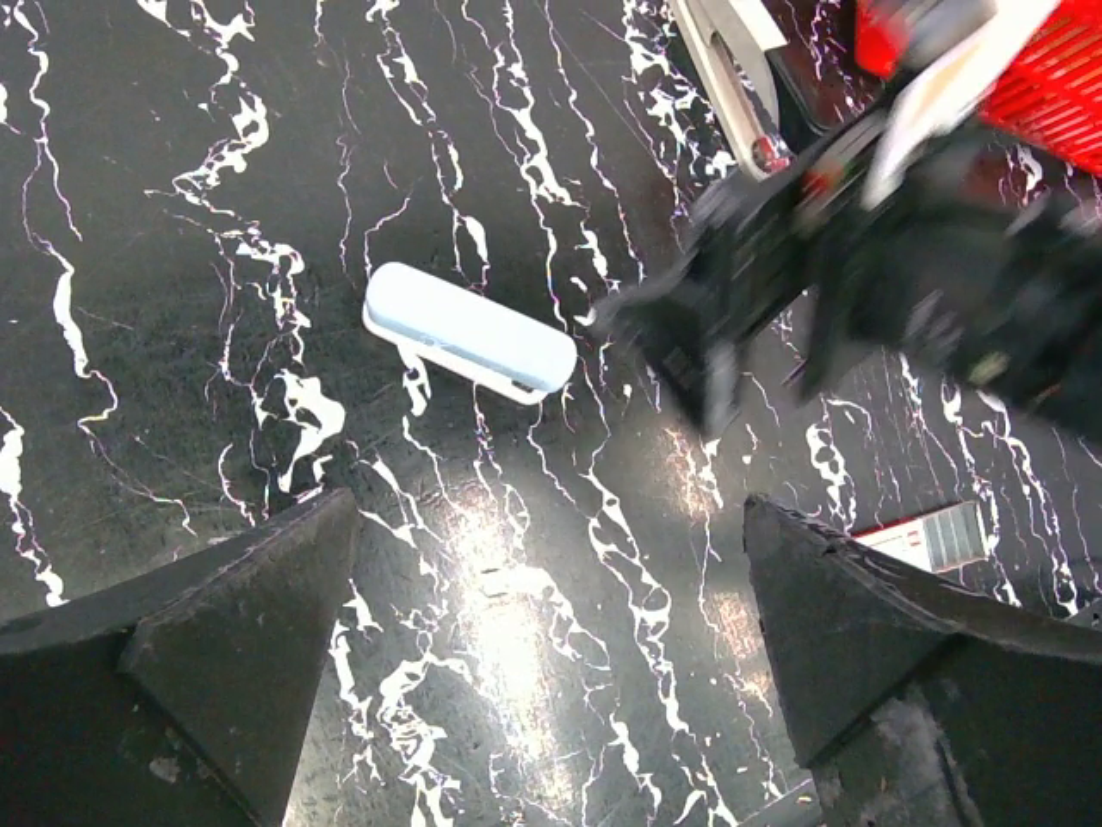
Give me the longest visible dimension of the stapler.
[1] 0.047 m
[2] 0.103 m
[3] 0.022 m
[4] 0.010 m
2

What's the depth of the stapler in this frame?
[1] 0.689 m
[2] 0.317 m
2

